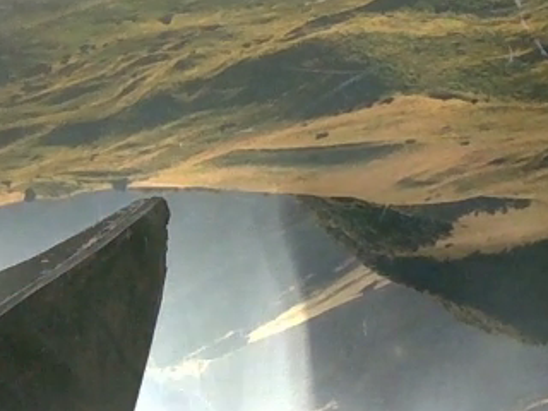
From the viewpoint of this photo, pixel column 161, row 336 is 19.7 centimeters away.
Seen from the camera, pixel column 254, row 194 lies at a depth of 18.6 centimeters.
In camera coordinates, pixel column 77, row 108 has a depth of 21.2 centimeters.
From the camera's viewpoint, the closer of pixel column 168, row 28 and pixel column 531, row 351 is pixel column 531, row 351.
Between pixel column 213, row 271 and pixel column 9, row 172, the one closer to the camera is pixel column 213, row 271.
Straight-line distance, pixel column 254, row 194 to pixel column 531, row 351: 7.5 centimeters.
